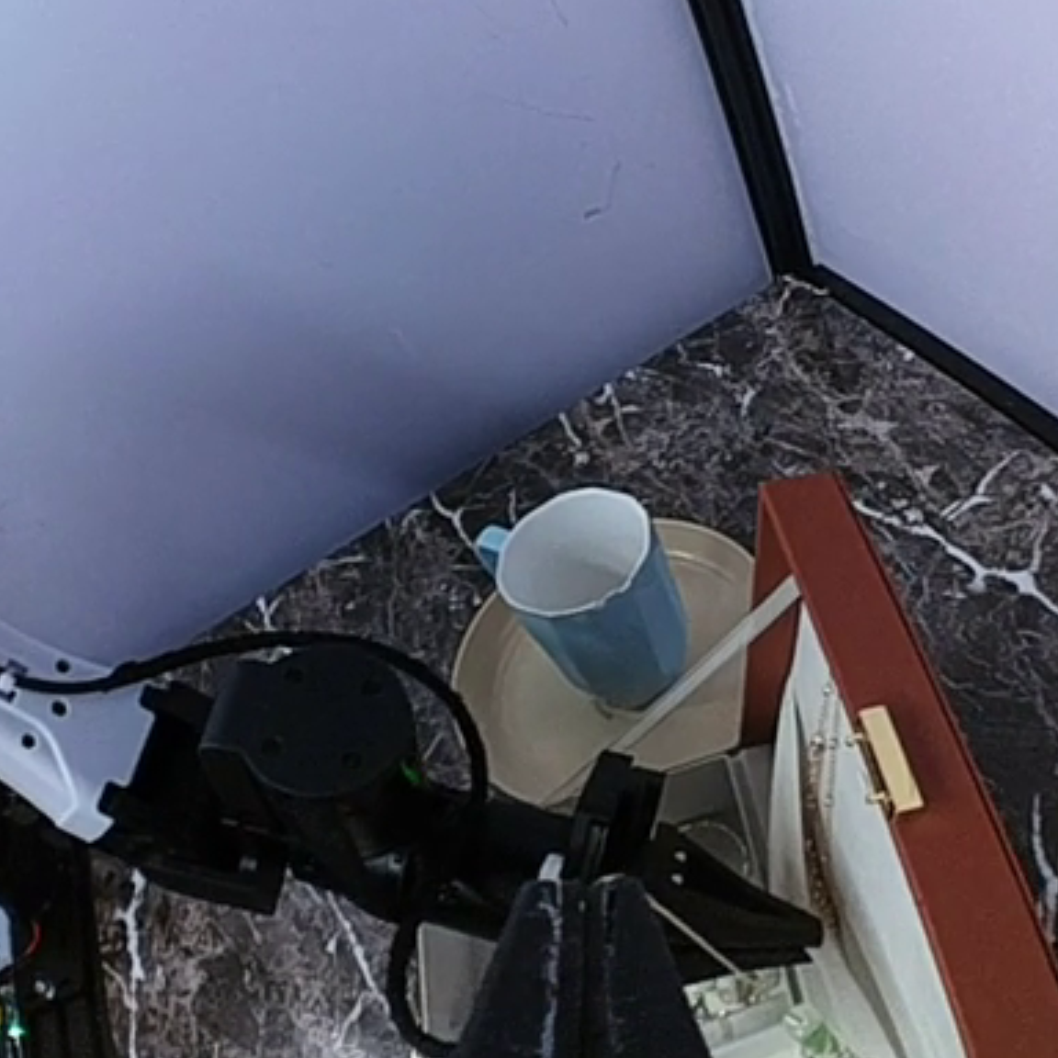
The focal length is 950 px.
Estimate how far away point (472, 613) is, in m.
0.63
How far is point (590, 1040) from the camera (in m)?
0.07
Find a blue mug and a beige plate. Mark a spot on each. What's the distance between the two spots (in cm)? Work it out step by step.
Blue mug: at (582, 571), depth ≈ 52.6 cm
Beige plate: at (538, 723), depth ≈ 53.7 cm
Difference in the image plane ≈ 9.6 cm
Depth difference = 53.7 - 52.6 = 1.1 cm
Distance = √(difference in the image plane² + depth difference²) = √(9.6² + 1.1²) = 9.7 cm
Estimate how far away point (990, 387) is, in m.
0.61
